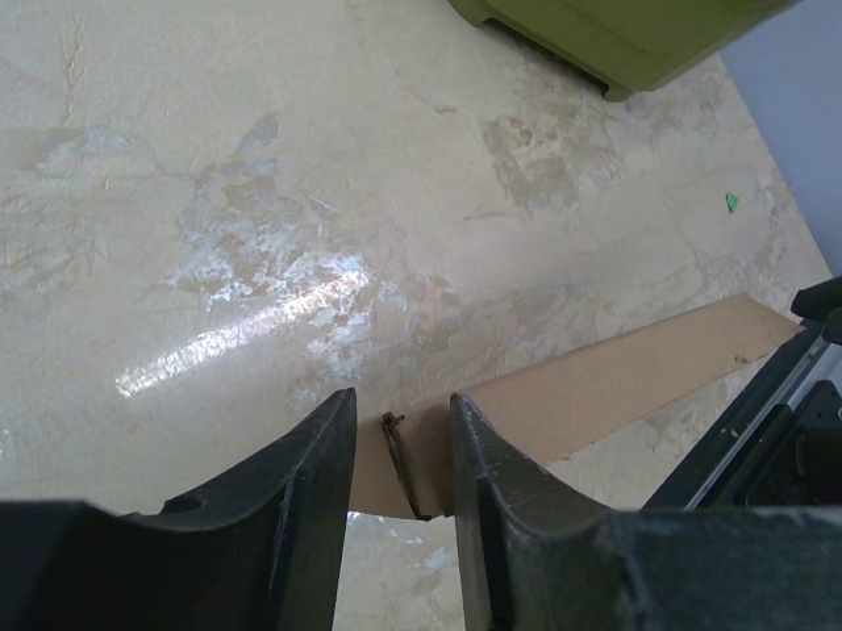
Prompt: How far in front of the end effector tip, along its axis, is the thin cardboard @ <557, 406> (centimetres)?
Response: 1.0

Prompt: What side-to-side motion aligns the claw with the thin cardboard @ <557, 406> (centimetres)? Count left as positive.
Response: -5.0

